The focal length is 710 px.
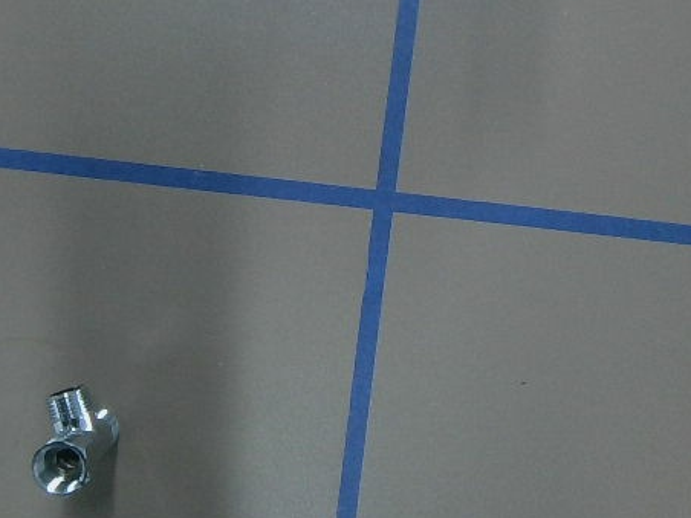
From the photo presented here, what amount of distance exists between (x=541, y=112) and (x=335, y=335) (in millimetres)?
153

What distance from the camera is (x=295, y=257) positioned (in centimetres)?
35.6

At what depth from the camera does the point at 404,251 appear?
1.176 ft

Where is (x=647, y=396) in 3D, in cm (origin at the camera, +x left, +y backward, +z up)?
(-15.4, -36.9, -7.0)

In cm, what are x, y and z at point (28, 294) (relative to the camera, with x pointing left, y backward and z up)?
(16.1, -35.1, -1.8)

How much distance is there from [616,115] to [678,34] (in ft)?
0.165

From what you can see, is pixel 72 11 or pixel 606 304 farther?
pixel 606 304

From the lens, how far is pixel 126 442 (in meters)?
0.359

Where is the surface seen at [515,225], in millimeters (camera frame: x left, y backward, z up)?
(-86, -360, 17)

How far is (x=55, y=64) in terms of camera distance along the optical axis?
0.344 m

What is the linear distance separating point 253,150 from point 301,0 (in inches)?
3.08

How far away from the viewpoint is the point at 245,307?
35.7 cm

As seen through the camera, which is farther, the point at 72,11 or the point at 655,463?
the point at 655,463

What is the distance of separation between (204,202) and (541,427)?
0.207 metres

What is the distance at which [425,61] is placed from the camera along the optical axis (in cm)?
35.2

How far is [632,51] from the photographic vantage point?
1.170 ft

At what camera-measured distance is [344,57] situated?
13.80 inches

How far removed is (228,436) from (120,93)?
0.596ft

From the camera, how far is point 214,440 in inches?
14.19

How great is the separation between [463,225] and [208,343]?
142mm
